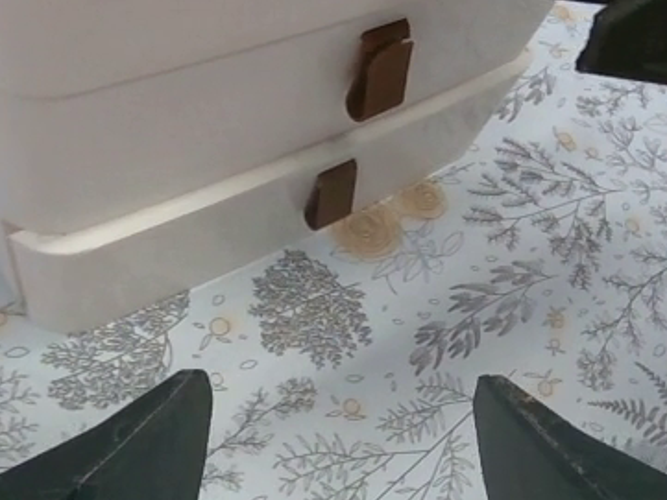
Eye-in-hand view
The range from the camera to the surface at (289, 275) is 0.362 metres.
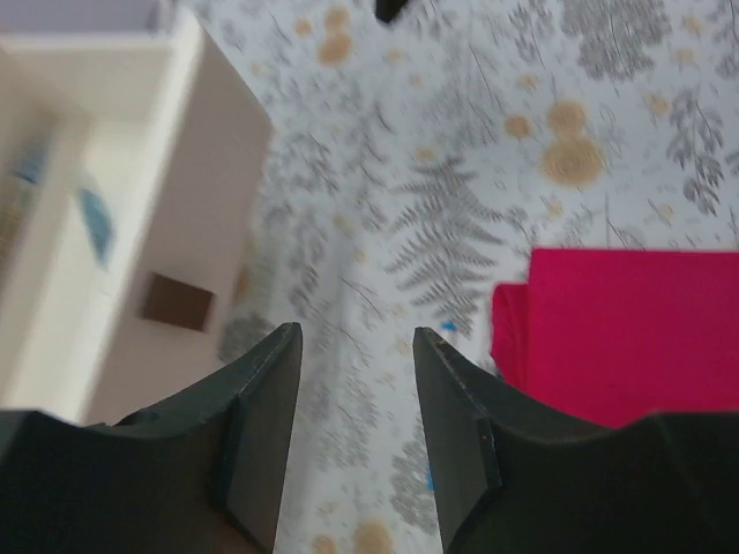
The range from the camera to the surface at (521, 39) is 0.405 metres.
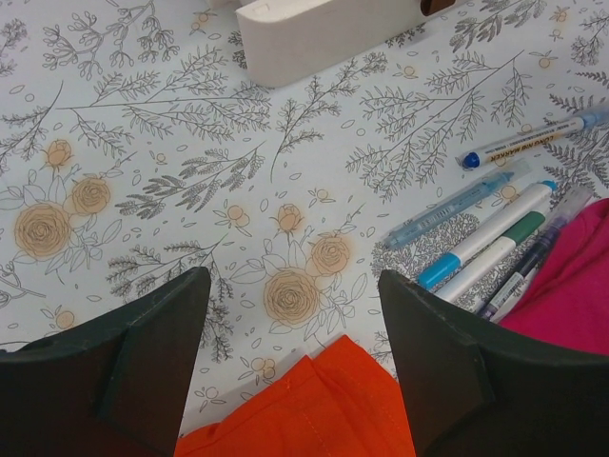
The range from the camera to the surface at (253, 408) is 0.232 metres.
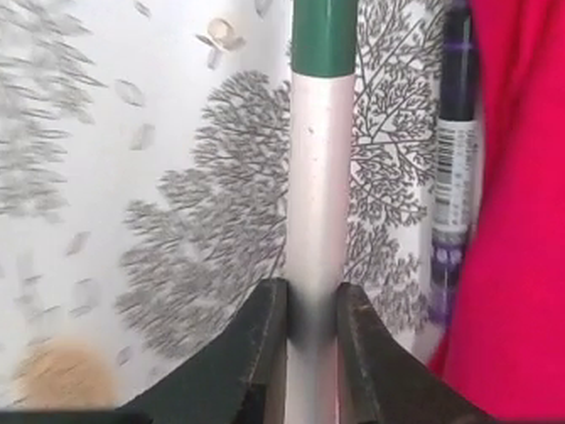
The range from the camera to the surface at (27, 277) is 0.196 metres.
